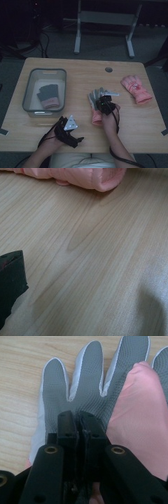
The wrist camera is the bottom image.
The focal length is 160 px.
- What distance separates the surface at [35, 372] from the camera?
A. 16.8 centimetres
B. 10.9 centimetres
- A
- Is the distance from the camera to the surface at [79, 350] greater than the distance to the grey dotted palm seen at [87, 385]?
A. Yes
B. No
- A
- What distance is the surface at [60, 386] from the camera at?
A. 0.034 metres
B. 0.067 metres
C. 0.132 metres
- C
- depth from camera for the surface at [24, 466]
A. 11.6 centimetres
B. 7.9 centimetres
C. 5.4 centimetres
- A
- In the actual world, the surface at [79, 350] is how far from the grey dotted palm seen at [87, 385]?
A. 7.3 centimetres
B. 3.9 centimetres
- A
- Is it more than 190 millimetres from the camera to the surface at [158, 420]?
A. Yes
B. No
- B
